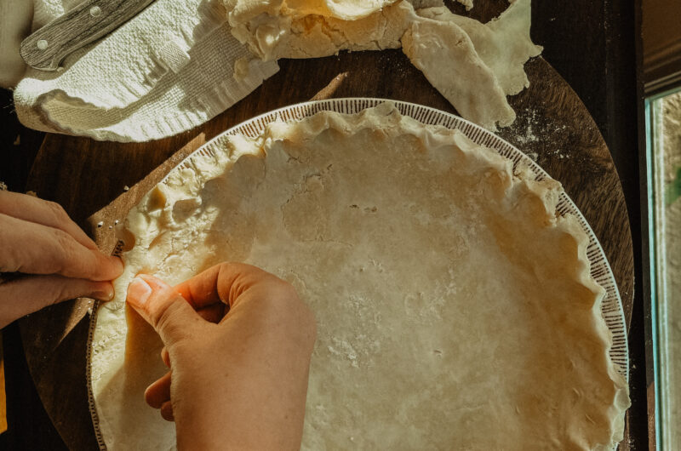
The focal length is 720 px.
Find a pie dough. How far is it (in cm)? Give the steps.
Position in the image: (385, 290)
Endpoints: (121, 231), (610, 337)
Span in pixels = sqrt((610 - 121)**2 + (337 - 231)**2) = 500 px
Physical span ~ 26.6 cm
Depth = focal length * physical span / span in pixels = 720 * 26.6 / 500 = 38.3 cm
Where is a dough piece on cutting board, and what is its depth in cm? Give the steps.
Position in the image: (457, 71)
Endpoints: (412, 22), (506, 125)
Span in pixels = sqrt((506 - 412)**2 + (125 - 22)**2) = 139 px
Physical span ~ 8.0 cm
Depth = focal length * physical span / span in pixels = 720 * 8.0 / 139 = 41.4 cm
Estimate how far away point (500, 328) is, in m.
0.389
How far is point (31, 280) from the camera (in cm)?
35.0
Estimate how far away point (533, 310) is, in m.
0.386
